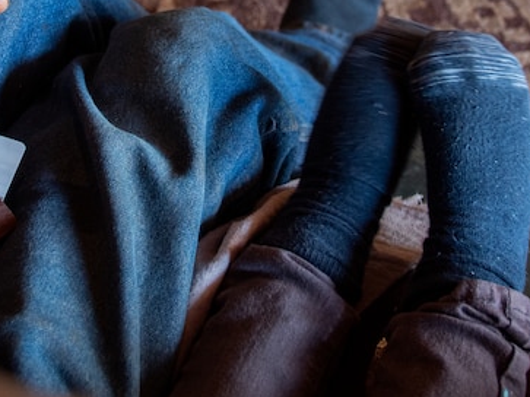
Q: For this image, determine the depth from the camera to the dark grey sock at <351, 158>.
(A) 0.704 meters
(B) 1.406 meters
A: (A) 0.704 meters
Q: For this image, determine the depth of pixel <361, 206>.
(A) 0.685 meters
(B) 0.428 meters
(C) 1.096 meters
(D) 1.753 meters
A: (A) 0.685 meters
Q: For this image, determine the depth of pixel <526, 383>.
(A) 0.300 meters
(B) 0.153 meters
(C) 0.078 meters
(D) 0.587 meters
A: (D) 0.587 meters
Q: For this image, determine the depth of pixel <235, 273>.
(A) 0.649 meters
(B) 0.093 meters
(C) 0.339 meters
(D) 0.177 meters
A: (A) 0.649 meters
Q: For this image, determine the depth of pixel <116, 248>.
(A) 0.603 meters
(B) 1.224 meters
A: (A) 0.603 meters
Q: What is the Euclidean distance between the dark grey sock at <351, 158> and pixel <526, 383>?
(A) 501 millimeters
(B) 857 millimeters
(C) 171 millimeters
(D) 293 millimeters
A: (C) 171 millimeters
